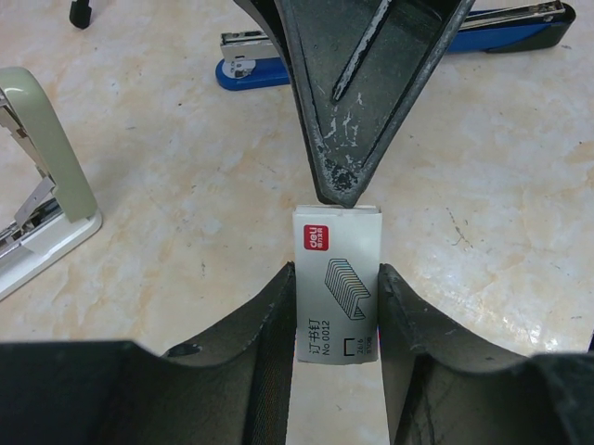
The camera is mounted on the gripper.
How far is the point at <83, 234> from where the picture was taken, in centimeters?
29.5 centimeters.

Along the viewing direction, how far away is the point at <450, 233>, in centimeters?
25.7 centimeters.

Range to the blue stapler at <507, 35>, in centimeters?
30.0 centimeters.

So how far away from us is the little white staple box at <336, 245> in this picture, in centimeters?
13.1 centimeters.

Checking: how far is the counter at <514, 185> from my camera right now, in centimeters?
26.4 centimeters.

